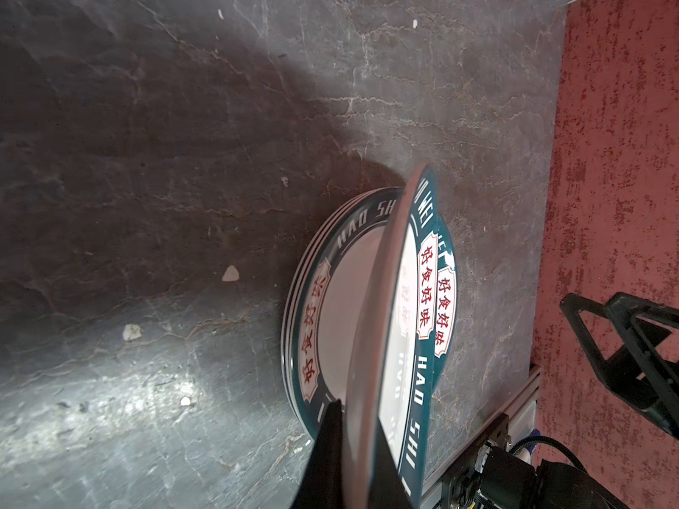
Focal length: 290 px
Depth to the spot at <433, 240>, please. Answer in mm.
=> 232 millimetres
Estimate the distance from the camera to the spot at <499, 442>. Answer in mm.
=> 448 millimetres
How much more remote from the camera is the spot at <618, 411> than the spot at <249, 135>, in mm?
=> 364 millimetres
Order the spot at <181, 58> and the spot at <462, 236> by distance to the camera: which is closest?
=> The spot at <181, 58>
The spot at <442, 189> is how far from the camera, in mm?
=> 290 millimetres
